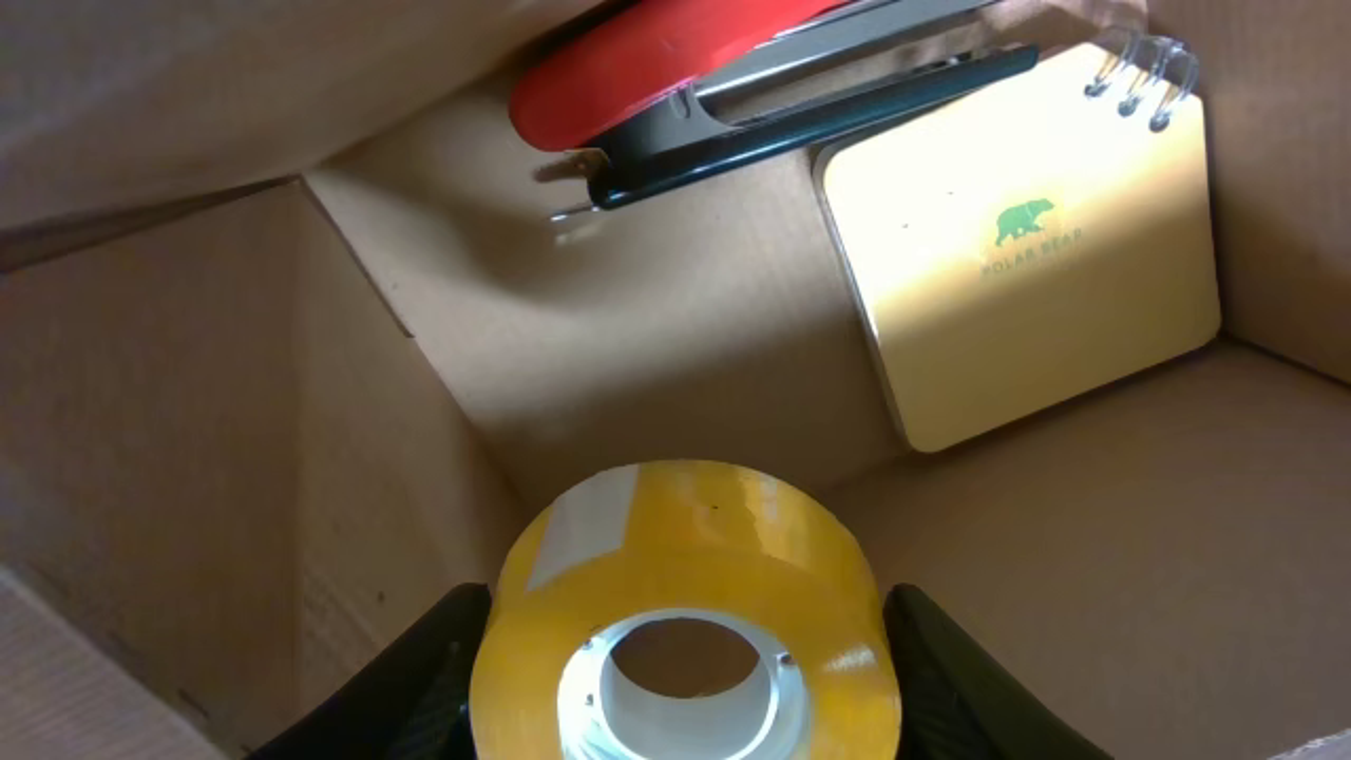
<question>To grab the yellow spiral-bound notebook from the side while staying clear of the yellow tape roll, approach from its right or left side, camera's view?
A) left
B) right</question>
<answer>B) right</answer>
<question>From the camera's view, which side of the yellow tape roll faces away from the yellow spiral-bound notebook, right or left, so a sideways reach there won't hit the yellow spiral-bound notebook?
A) left
B) right</question>
<answer>A) left</answer>
<question>A gripper starting at the camera moves straight at a fixed speed. Which of the yellow spiral-bound notebook or the yellow tape roll takes more time to reach?
A) the yellow tape roll
B) the yellow spiral-bound notebook</question>
<answer>B) the yellow spiral-bound notebook</answer>
<question>A rangefinder aimed at the yellow tape roll accidentally measured the yellow spiral-bound notebook instead. Is the resulting reading for the yellow tape roll too low or too high?
A) too low
B) too high</question>
<answer>B) too high</answer>
